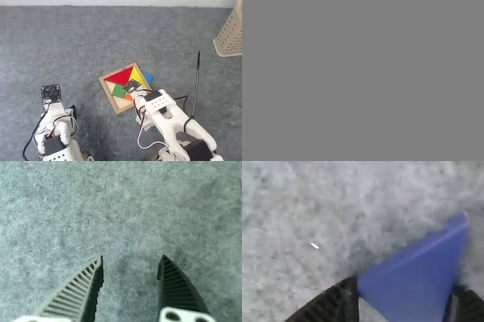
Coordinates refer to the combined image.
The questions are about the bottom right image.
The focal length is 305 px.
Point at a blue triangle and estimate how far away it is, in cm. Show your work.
Position in the image: (417, 278)
Edges: (372, 266), (452, 287)
Apparent span = √((452 − 372)² + (287 − 266)²) = 83 px
True span ≈ 3.0 cm
Depth = focal length × true span / apparent span = 305 × 3.0 / 83 = 11.0 cm
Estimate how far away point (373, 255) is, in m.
0.111
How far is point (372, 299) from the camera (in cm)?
11.4
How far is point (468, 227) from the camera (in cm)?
10.4
